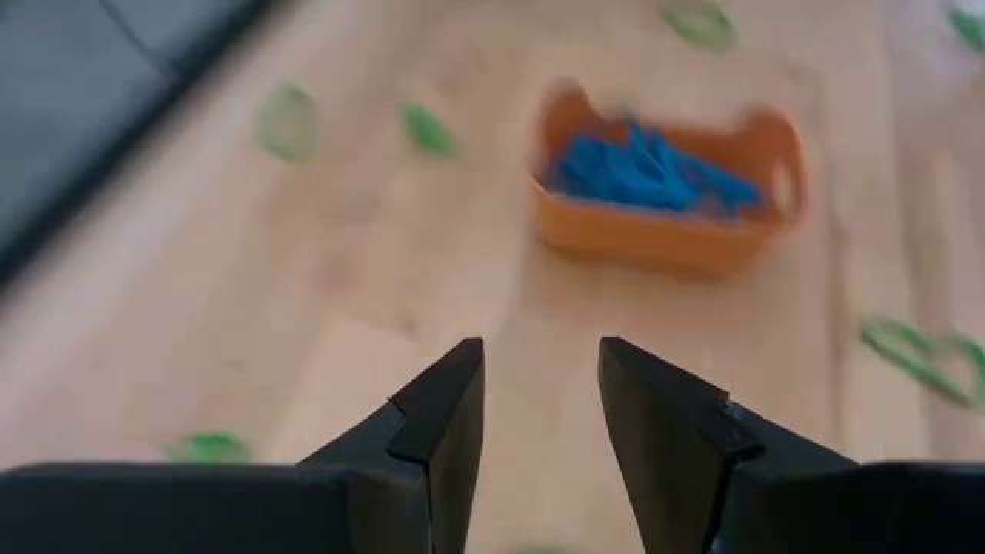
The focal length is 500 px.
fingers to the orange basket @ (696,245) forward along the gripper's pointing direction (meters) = 0.174
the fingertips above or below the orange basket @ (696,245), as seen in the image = below
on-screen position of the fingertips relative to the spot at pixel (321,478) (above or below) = above
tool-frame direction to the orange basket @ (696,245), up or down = down
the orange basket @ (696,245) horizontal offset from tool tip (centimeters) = 10.2 to the right
